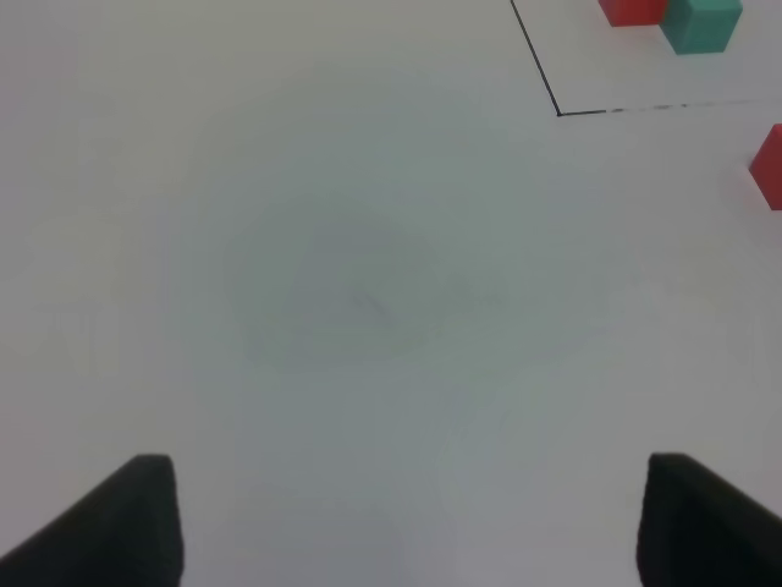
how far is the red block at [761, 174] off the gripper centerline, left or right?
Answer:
23.1 cm right.
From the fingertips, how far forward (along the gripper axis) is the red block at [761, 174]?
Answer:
36.7 cm.
